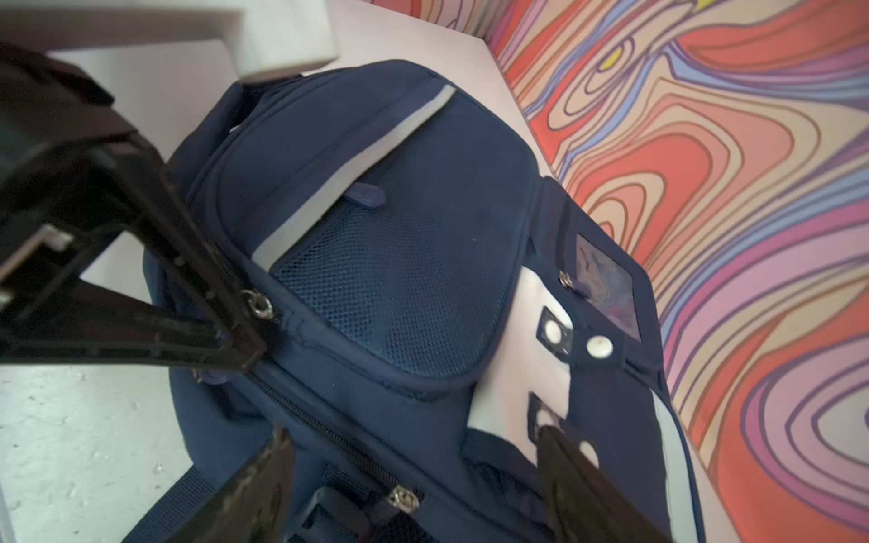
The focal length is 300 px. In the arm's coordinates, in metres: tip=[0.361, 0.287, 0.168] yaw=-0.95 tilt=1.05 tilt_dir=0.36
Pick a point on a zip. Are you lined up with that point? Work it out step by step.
Zip: at (319, 427)
Going straight down, the gripper lands at: (378, 450)
Offset right in the picture ≈ -0.026 m
Offset up in the picture ≈ 0.007 m
Picture right, in the arm's axes = (cos(yaw), sin(yaw)) = (cos(-0.95), sin(-0.95)) = (0.582, -0.813)
Picture up, in the arm's axes = (-sin(yaw), cos(yaw)) = (0.813, 0.582)
Move = offset right × picture right + offset up × picture up = -0.026 × (0.582, -0.813) + 0.007 × (0.813, 0.582) = (-0.009, 0.025) m
Target = tip + move = (0.361, 0.287) + (-0.009, 0.025) = (0.352, 0.312) m
Length of the move = √((-0.009)² + 0.025²) = 0.027 m
Lined up (within 0.02 m)? 0.027 ≥ 0.02, so no
